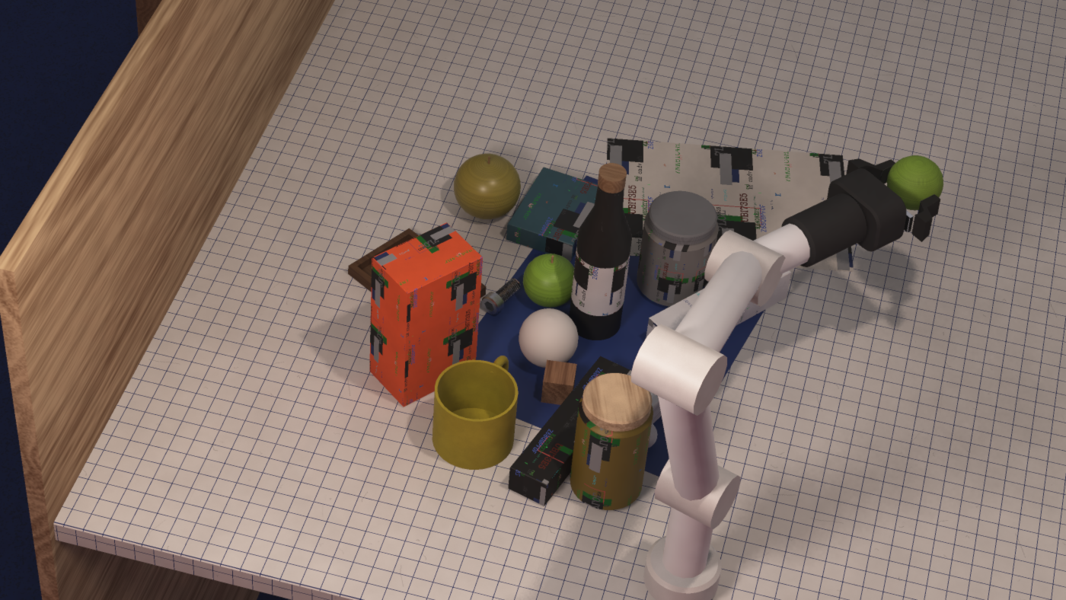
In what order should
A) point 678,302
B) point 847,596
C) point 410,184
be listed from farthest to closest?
point 410,184, point 678,302, point 847,596

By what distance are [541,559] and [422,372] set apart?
0.26 metres

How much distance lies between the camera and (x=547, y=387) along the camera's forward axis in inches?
97.16

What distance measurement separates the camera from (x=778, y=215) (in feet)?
8.96

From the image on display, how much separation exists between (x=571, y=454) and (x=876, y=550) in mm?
337

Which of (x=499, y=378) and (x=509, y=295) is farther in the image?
(x=509, y=295)

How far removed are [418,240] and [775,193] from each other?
21.92 inches

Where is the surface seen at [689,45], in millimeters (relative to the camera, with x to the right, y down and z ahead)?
(206, -336, 2953)

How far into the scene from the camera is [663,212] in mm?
2548

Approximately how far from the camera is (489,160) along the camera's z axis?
2.65m

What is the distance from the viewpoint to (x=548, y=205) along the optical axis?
8.773ft

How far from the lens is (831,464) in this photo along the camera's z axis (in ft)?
8.04

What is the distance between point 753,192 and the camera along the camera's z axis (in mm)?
2756

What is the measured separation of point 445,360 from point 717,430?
31.0 cm

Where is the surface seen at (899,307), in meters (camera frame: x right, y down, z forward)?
(0.430, 0.008, 2.631)

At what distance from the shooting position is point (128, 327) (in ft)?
7.94
